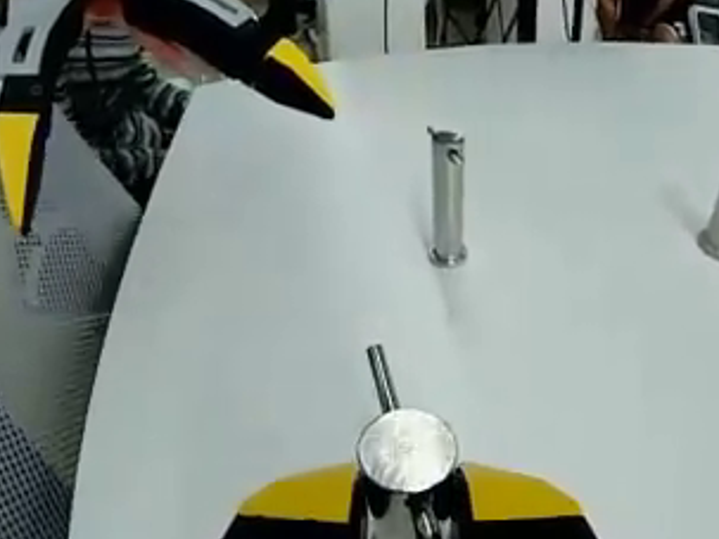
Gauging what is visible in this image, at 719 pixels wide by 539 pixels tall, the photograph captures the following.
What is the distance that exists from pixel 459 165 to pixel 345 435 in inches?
4.52

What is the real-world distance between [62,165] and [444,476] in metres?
0.28

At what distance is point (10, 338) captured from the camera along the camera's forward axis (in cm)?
19.9

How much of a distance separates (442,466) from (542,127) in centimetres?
31.4

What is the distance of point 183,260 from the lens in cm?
25.9

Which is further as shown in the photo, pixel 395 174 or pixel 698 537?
pixel 395 174

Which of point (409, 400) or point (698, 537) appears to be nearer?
point (698, 537)

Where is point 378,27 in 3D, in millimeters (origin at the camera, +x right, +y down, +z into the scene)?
(70, -984, 1886)

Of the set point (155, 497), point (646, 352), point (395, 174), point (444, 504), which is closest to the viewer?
point (444, 504)

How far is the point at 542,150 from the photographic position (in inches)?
12.43

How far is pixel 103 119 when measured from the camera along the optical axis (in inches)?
28.03

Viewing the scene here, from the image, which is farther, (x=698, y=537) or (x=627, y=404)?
(x=627, y=404)

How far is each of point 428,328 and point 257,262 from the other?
0.10m

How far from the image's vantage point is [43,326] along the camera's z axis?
21.9 cm

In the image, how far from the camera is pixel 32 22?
0.566ft

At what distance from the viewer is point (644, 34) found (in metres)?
1.76

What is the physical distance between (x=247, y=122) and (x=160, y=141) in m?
0.52

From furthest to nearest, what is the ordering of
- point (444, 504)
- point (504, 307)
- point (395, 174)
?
point (395, 174)
point (504, 307)
point (444, 504)

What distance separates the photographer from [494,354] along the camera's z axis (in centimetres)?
18.9

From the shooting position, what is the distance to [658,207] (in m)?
0.26

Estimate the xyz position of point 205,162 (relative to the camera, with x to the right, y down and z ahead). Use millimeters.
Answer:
(-113, -77, 350)

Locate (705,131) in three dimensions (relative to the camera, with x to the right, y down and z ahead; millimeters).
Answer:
(281, -110, 329)

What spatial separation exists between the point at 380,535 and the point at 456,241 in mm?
145
